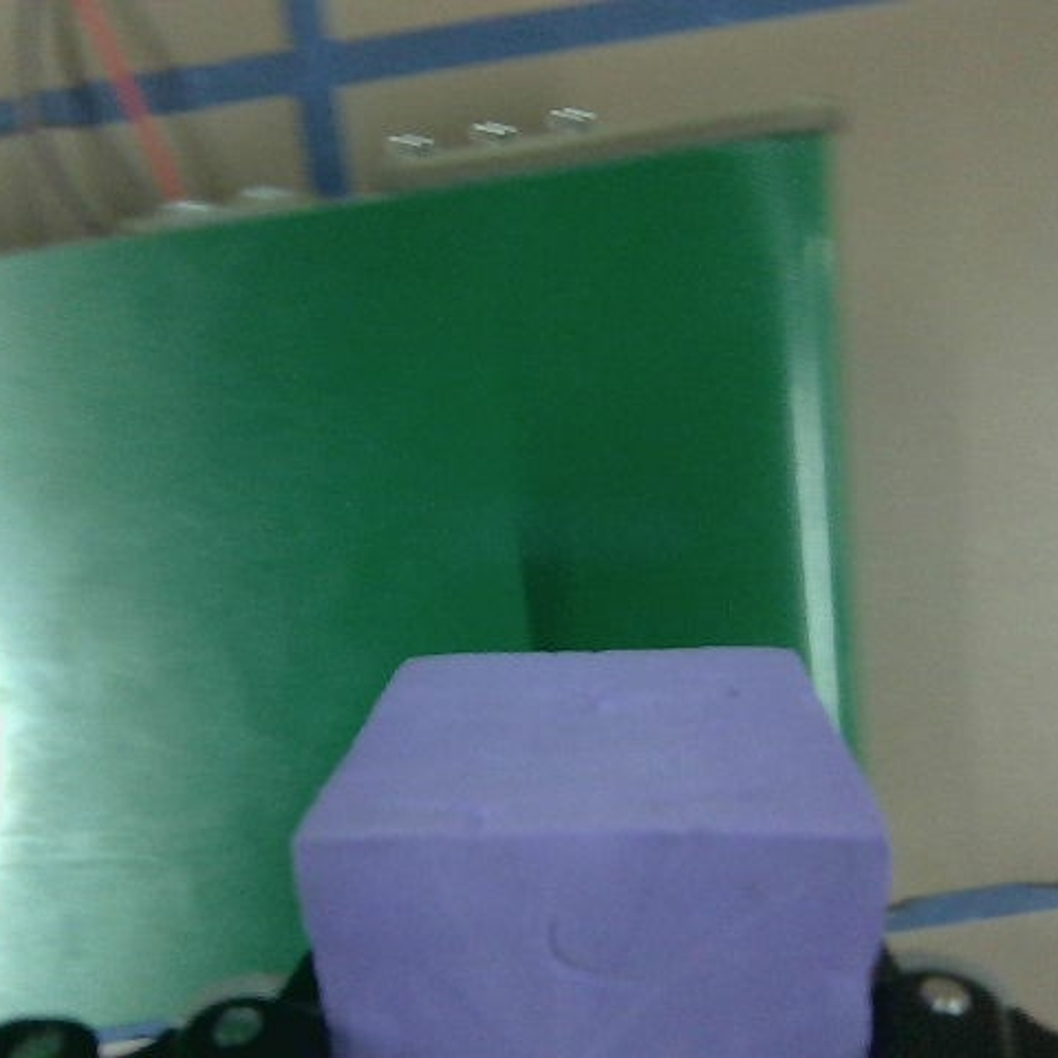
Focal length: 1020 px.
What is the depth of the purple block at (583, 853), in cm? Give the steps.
Actual span ~ 6.4 cm
Opposite edges: (294, 853), (889, 853)
Span in pixels = 889 - 294 = 595 px
Distance = focal length * actual span / span in pixels = 1020 * 6.4 / 595 = 11.0 cm
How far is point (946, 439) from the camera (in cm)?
25.5
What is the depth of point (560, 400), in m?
0.181
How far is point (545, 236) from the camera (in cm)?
17.5
